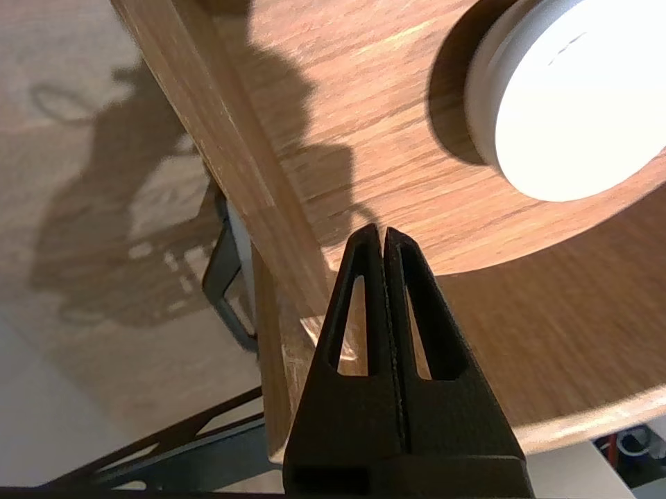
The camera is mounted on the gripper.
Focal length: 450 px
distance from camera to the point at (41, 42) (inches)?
25.2 in

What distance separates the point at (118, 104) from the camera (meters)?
0.712 m

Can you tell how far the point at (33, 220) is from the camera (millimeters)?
803 mm

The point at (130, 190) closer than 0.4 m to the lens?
No

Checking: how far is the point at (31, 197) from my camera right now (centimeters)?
77.9 cm

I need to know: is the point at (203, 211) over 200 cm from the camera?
No

